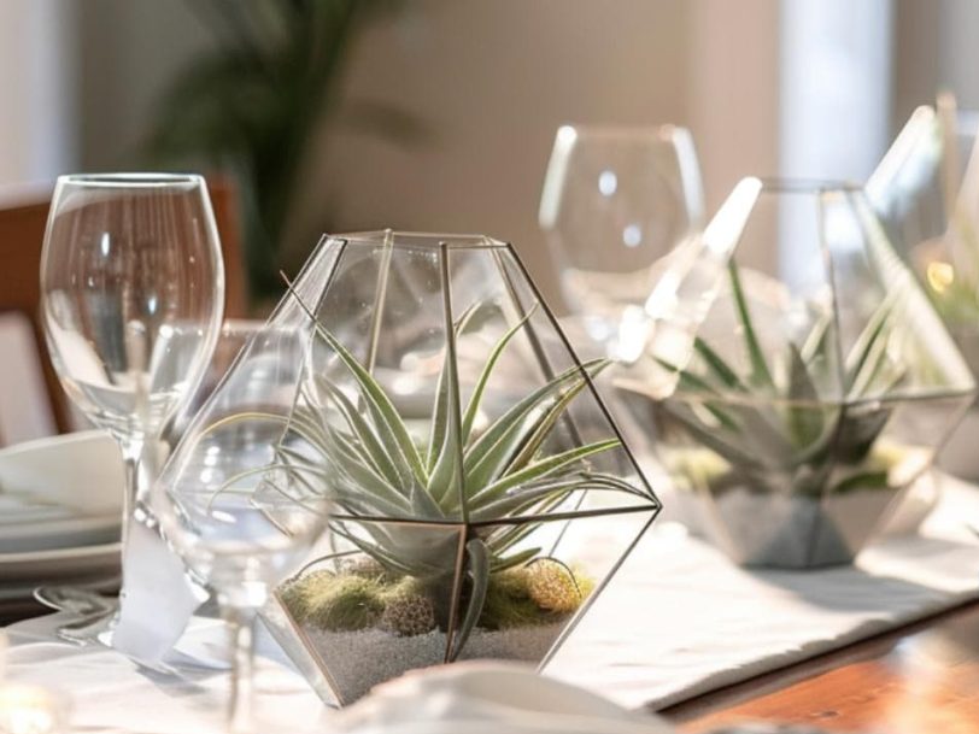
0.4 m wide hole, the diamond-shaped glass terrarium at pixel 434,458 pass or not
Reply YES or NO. YES
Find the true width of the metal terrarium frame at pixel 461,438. 0.19 m
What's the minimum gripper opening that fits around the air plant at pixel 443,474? 0.15 m
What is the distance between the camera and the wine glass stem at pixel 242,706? 1.09 m
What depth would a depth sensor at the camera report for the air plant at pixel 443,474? 1.23 m
